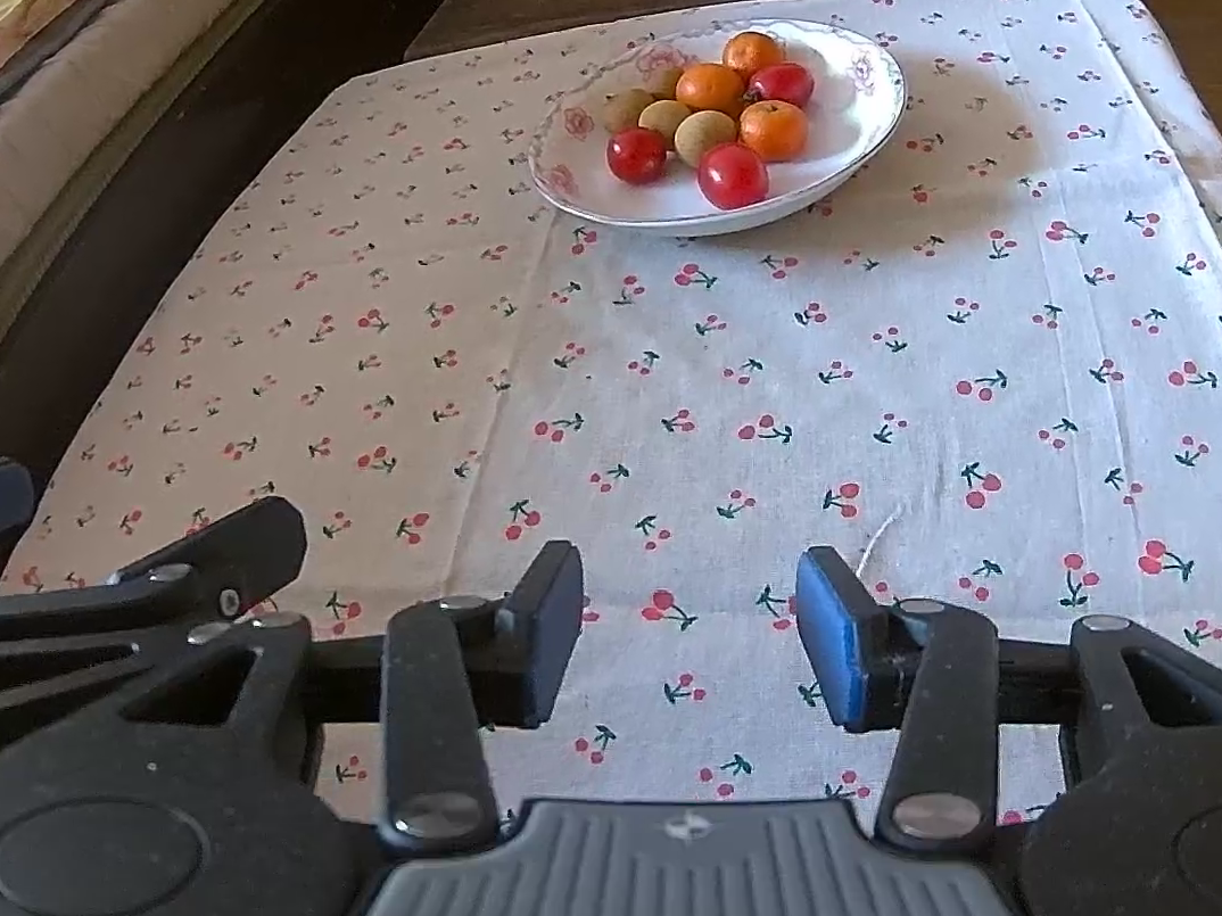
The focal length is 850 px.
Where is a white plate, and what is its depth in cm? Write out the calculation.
Pixel: (858, 98)
Opposite edges: (535, 185), (903, 76)
Size in pixels = √((903 − 535)² + (185 − 76)²) = 384 px
Physical size ≈ 18.3 cm
Distance from the camera = focal length × physical size / size in pixels = 850 × 18.3 / 384 = 40.5 cm
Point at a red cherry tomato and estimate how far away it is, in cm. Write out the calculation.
Pixel: (732, 174)
Opposite edges: (698, 184), (766, 167)
Size in pixels = √((766 − 698)² + (184 − 167)²) = 70 px
Physical size ≈ 3.1 cm
Distance from the camera = focal length × physical size / size in pixels = 850 × 3.1 / 70 = 37.6 cm
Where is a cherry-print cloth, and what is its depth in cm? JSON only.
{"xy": [1034, 370], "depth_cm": 29.5}
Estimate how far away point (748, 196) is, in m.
0.36
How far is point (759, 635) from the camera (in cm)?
25.4
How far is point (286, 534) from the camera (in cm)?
16.4
